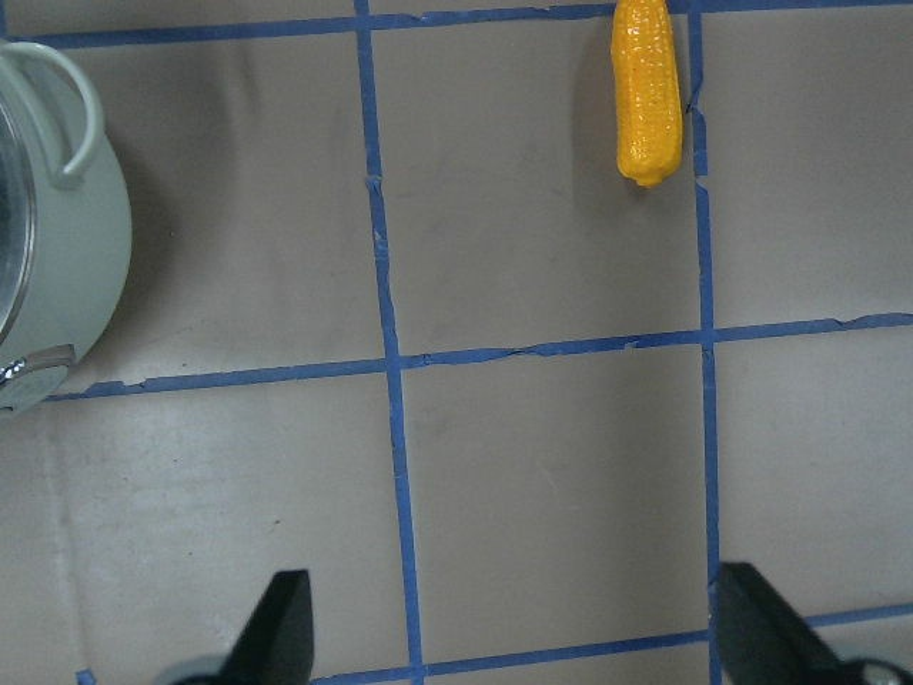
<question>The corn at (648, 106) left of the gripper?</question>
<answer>no</answer>
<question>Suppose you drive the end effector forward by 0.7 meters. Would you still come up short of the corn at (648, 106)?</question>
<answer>no</answer>
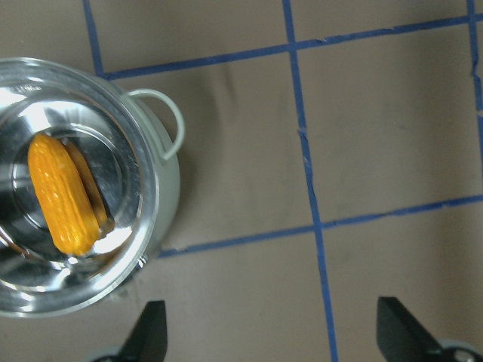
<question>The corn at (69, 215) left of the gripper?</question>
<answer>yes</answer>
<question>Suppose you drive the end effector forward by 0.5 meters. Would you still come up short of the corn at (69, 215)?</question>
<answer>no</answer>
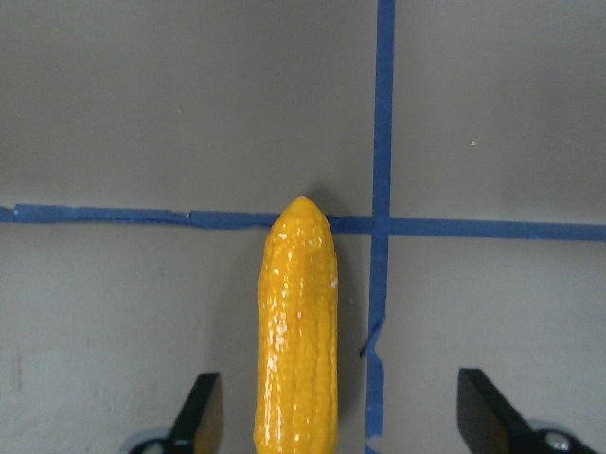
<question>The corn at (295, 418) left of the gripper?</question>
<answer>yes</answer>
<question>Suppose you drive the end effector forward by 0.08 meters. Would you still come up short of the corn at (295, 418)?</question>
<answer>no</answer>
